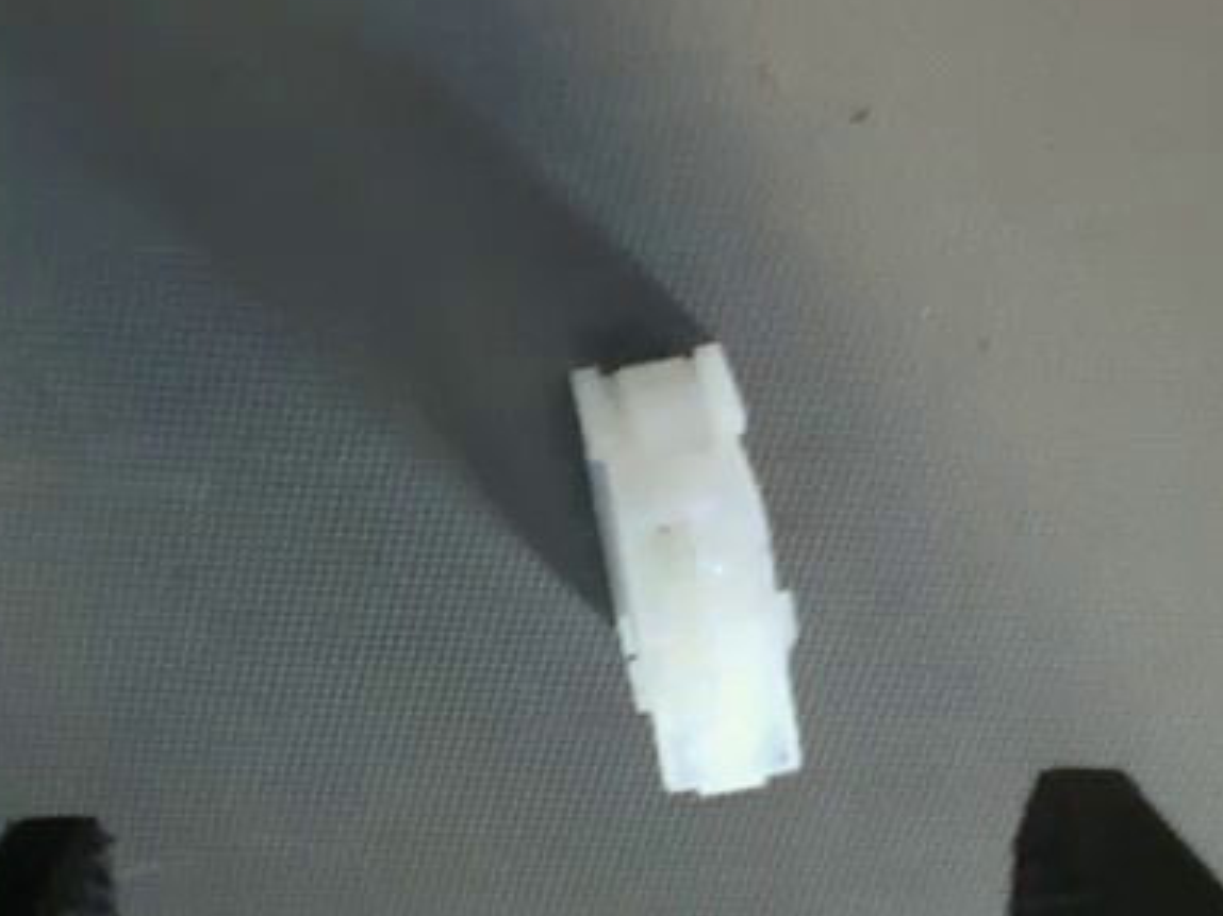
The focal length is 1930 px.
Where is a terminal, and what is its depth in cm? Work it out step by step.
Position in the image: (691, 569)
Opposite edges: (653, 363), (740, 788)
Apparent span = sqrt((740 - 653)^2 + (788 - 363)^2) = 434 px
Actual span: about 3.1 cm
Distance from the camera = focal length * actual span / apparent span = 1930 * 3.1 / 434 = 13.8 cm
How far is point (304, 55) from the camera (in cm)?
13.6
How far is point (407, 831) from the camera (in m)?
0.165
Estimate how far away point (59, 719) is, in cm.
15.9
